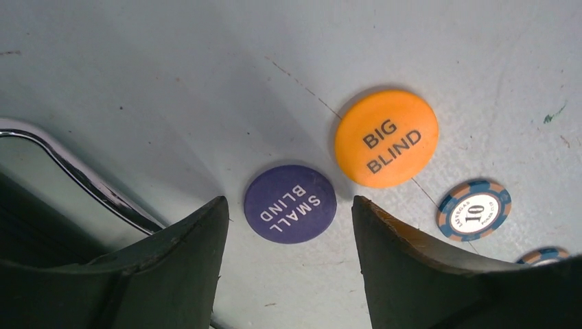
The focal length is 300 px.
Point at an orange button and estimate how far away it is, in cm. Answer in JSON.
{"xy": [386, 135], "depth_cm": 13.5}
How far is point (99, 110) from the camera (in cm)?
12.6
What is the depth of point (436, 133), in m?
0.136
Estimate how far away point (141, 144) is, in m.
0.134
